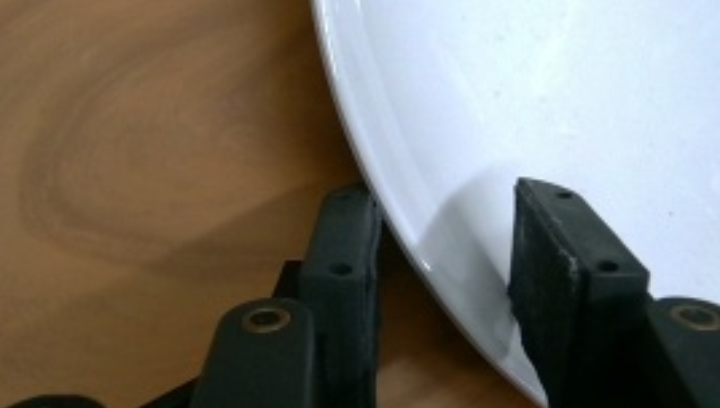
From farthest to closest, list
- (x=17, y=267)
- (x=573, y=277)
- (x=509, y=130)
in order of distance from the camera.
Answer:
(x=509, y=130)
(x=17, y=267)
(x=573, y=277)

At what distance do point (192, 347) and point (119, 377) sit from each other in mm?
12

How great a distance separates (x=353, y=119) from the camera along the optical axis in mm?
99

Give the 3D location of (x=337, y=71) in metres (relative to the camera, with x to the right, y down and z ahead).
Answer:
(-0.004, -0.022, 0.099)

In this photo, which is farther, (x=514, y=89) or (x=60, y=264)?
(x=514, y=89)

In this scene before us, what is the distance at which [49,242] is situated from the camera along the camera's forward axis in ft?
0.33

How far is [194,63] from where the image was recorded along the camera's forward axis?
11.6cm

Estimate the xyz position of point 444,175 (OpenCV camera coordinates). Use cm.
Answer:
(1.6, -0.5, 10.8)

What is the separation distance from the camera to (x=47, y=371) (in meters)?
0.10

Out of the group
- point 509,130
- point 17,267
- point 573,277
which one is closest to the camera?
point 573,277

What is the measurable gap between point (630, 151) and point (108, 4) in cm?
11.6

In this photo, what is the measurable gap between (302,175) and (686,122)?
0.338ft

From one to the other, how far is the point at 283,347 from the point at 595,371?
0.04 m

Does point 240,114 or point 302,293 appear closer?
point 302,293

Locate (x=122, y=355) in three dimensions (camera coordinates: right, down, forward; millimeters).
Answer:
(-39, 25, 99)

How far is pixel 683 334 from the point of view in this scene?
65 mm

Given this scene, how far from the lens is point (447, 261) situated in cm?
10.0

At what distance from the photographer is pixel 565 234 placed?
0.261 ft

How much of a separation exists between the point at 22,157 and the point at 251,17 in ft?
0.16

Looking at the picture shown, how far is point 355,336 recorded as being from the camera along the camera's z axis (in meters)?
0.08

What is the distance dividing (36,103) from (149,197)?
2.4 cm

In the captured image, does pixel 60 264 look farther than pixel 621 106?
No

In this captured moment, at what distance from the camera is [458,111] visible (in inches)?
4.48
